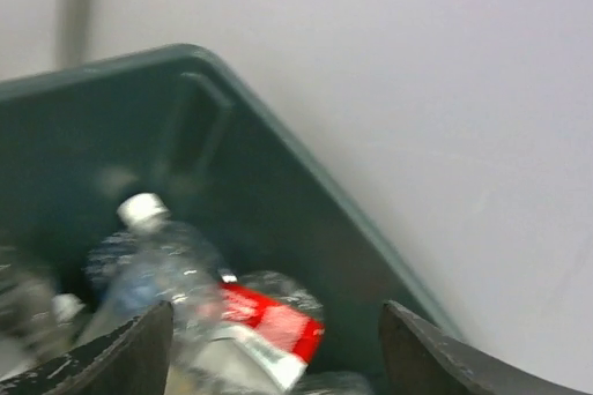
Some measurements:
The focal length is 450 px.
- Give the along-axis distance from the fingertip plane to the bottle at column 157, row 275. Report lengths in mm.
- About 76 mm.
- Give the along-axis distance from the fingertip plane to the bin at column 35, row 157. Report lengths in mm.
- About 137 mm.
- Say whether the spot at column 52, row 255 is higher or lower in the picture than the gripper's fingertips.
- Higher.
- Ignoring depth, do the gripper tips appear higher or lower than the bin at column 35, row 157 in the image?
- Lower.
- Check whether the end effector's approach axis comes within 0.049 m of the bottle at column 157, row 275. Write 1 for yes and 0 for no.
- 0
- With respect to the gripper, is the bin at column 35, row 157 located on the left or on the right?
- Left.
